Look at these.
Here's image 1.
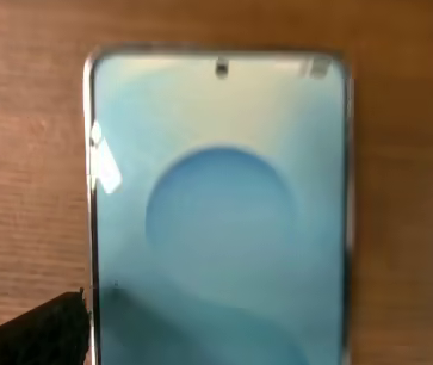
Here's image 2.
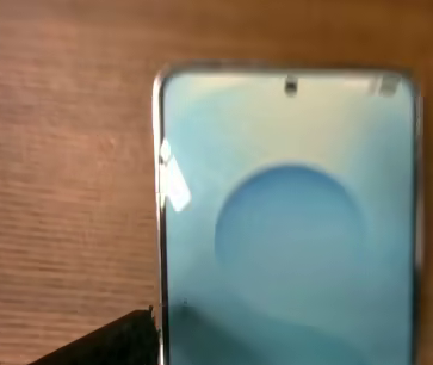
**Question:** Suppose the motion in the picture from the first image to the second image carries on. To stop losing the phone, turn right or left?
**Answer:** Right

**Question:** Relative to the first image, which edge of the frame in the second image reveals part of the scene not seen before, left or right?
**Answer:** Left

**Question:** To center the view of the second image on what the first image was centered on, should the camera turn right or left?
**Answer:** Right

